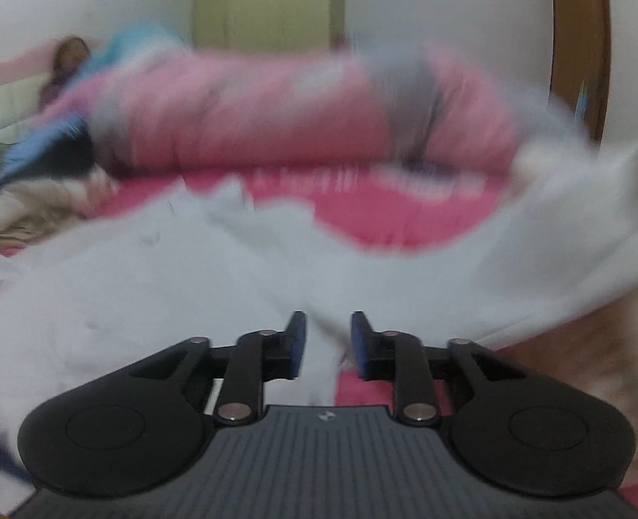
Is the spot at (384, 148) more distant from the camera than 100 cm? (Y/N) N
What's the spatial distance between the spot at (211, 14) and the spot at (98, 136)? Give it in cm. About 190.0 cm.
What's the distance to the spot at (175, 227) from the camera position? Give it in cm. It's roughly 37.5 cm from the lens.
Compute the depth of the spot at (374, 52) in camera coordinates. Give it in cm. Its depth is about 50.1 cm.
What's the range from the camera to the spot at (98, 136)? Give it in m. Depth: 0.499 m.
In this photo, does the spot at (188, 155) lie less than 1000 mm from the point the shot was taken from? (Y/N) Y
